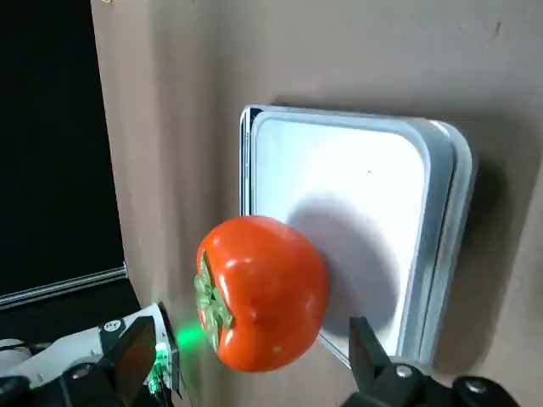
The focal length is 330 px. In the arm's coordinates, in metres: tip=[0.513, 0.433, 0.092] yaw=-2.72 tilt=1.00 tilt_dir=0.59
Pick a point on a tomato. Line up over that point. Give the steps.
Tomato: pixel (262, 292)
Going straight down, the gripper lands at: (280, 310)
Offset right in the image ≈ -0.006 m
Offset up in the image ≈ 0.009 m
Image right, in the arm's axes = (cos(yaw), sin(yaw)) = (cos(-2.72), sin(-2.72)) = (-0.912, -0.409)
Image up, in the arm's axes = (-sin(yaw), cos(yaw)) = (0.409, -0.912)
Move = offset right × image right + offset up × image up = -0.006 × (-0.912, -0.409) + 0.009 × (0.409, -0.912) = (0.009, -0.006) m
New position = tip + move = (0.513, 0.433) + (0.009, -0.006) = (0.522, 0.427) m
Distance to move = √(0.009² + (-0.006)²) = 0.011 m
Already lined up (within 0.02 m)? 0.011 < 0.02, so yes
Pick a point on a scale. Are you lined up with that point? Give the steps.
Scale: pixel (355, 195)
Going straight down, the gripper lands at: (280, 310)
Offset right in the image ≈ 0.002 m
Offset up in the image ≈ 0.054 m
Image right, in the arm's axes = (cos(yaw), sin(yaw)) = (cos(-2.72), sin(-2.72)) = (-0.912, -0.409)
Image up, in the arm's axes = (-sin(yaw), cos(yaw)) = (0.409, -0.912)
Move = offset right × image right + offset up × image up = 0.002 × (-0.912, -0.409) + 0.054 × (0.409, -0.912) = (0.020, -0.050) m
New position = tip + move = (0.513, 0.433) + (0.020, -0.050) = (0.533, 0.383) m
Distance to move = √(0.020² + (-0.050)²) = 0.054 m
Lined up (within 0.02 m)? 0.054 ≥ 0.02, so no
